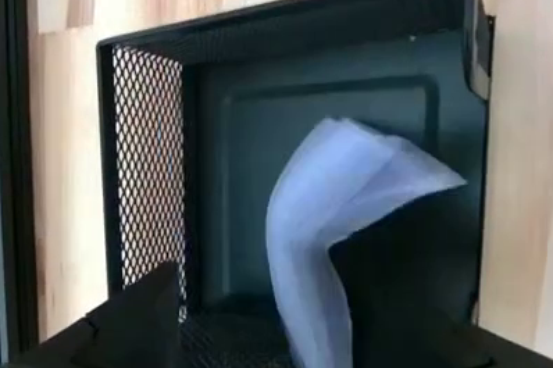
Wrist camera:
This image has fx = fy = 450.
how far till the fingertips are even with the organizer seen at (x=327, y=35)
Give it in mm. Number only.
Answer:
43
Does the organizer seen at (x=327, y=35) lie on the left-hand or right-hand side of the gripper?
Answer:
right
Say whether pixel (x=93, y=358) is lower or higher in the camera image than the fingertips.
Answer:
lower
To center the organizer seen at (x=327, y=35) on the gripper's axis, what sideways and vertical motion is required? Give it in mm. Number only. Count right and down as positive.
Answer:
[22, -57]
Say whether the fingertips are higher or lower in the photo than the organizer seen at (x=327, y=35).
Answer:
lower
